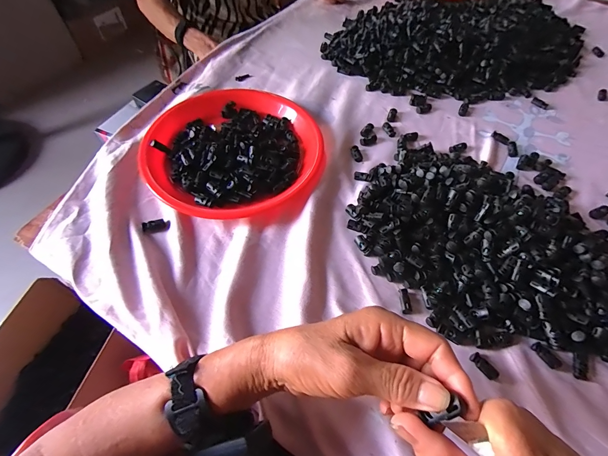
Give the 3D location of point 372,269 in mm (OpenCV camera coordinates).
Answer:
(83, 51, 378)

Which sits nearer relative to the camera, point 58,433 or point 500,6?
point 58,433

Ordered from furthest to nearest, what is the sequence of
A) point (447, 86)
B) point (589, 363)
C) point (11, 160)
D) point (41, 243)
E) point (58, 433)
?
point (11, 160) > point (447, 86) > point (41, 243) > point (589, 363) > point (58, 433)

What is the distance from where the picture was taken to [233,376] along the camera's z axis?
230mm

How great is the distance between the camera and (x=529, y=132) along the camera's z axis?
515mm

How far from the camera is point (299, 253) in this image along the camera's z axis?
37.9 centimetres

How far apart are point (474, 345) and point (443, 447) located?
0.183 m

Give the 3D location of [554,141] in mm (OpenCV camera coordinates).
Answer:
(408, -141, 504)

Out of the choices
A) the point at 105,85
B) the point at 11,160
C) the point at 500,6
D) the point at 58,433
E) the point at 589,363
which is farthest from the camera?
the point at 105,85

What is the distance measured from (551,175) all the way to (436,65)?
0.896ft

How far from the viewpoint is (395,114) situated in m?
0.528

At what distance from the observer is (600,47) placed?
0.645 m

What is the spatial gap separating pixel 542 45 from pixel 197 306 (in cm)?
74.9

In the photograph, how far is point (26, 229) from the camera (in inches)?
15.63

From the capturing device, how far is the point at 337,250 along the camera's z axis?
390 mm

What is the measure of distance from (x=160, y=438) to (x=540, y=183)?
55.4cm

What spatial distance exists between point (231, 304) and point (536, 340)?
13.12 inches

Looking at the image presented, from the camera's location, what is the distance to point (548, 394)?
30.9 centimetres

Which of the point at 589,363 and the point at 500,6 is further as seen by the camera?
the point at 500,6

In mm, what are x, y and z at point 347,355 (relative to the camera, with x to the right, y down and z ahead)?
(28, 82, 199)

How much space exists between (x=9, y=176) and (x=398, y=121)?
126.9cm

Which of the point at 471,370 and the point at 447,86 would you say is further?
the point at 447,86

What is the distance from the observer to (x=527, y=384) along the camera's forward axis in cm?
31.3
